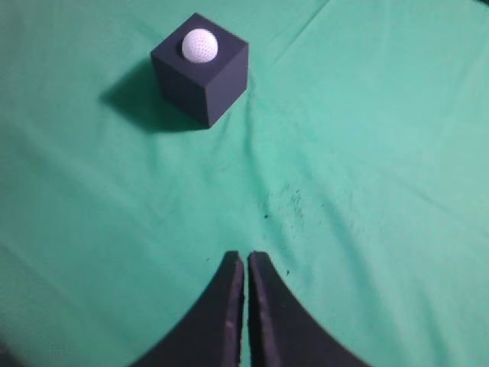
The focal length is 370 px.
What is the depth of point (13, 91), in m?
0.50
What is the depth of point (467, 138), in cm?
47.4
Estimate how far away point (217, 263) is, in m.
0.39
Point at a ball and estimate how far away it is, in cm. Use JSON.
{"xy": [199, 46], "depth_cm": 41.0}
